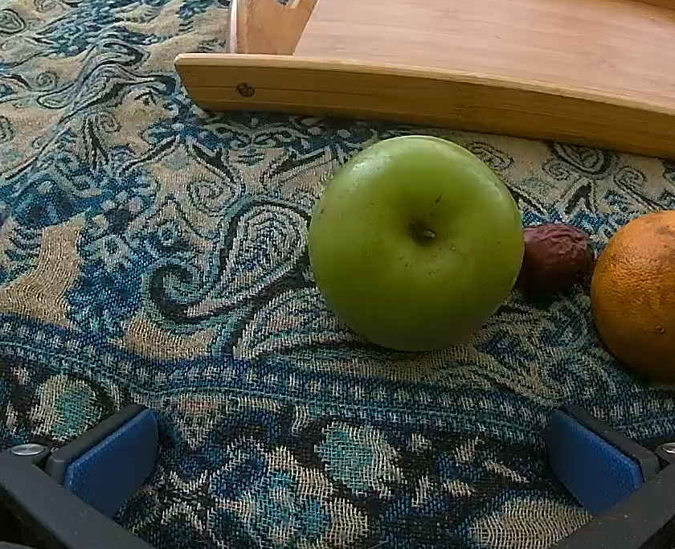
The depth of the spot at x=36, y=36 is 33 centimeters.
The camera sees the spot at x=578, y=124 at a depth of 24 centimeters.
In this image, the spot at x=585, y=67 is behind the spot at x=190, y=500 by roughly 17 centimeters.
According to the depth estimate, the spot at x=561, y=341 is 17 centimeters from the camera.
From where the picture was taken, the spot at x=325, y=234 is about 15 centimeters away.
